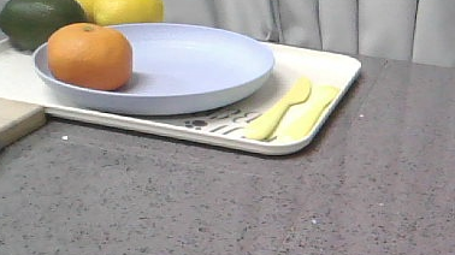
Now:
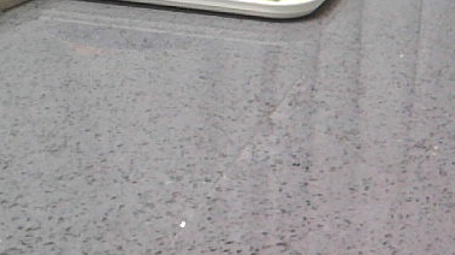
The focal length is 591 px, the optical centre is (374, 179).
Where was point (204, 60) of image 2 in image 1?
[203, 208]
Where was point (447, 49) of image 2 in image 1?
[422, 196]
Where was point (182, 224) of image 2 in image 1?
out of view
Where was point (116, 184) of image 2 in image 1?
out of view
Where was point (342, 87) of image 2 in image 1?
[326, 243]
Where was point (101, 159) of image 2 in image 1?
out of view
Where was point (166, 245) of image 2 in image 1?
out of view
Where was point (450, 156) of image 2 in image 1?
out of view
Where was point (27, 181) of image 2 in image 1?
out of view
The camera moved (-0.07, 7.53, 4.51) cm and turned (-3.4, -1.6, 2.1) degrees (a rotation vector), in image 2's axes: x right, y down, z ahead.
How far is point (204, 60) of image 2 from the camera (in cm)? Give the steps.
Same point in image 1: (203, 208)
Lens distortion: small
With the camera's turn undone = (203, 208) rotated by (3.4, 1.6, -2.1) degrees = (222, 179)
Disparity in y = 179 − 60 = 119 px
Pixels from centre = 179 − 179 = 0 px
Depth = (focal length × move down − pixels from centre × move ahead) / disparity = (591 × 7.53 − 0 × 4.51) / 119 = (4450.23 − 0) / 119 = 4450.23 / 119 = 37.4 cm
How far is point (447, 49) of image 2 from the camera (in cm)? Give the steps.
Same point in image 1: (422, 196)
Lens distortion: small
With the camera's turn undone = (422, 196) rotated by (3.4, 1.6, -2.1) degrees = (439, 159)
Disparity in y = 159 − 49 = 110 px
Pixels from centre = 159 − 179 = -20 px
Depth = (focal length × move down − pixels from centre × move ahead) / disparity = (591 × 7.53 − (-20) × 4.51) / 110 = (4450.23 − (-90.2)) / 110 = 4540.43 / 110 = 41.3 cm
